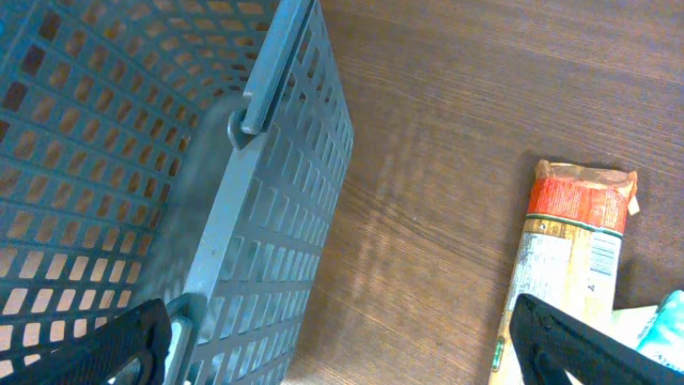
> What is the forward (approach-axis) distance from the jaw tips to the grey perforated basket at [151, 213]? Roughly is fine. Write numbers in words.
three hundred twenty-two millimetres
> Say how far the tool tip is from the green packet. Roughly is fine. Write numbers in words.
three hundred fifty-one millimetres
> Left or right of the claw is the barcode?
right
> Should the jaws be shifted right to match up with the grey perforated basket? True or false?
false
